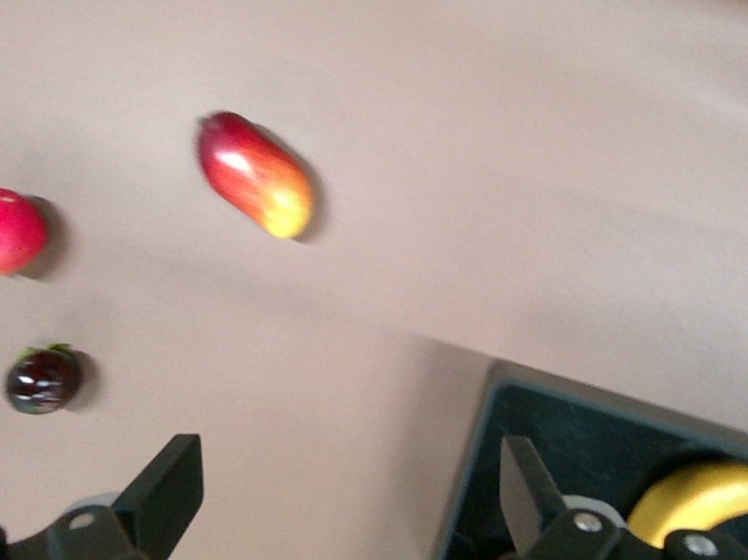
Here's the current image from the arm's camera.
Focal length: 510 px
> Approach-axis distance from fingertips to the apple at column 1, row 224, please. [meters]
0.284 meters.
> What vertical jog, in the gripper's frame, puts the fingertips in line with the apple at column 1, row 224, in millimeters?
78 millimeters up.
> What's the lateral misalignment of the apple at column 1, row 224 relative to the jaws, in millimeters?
324 millimeters left.
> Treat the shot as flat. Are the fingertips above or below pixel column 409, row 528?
Above.
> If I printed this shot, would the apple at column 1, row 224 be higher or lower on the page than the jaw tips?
Higher.
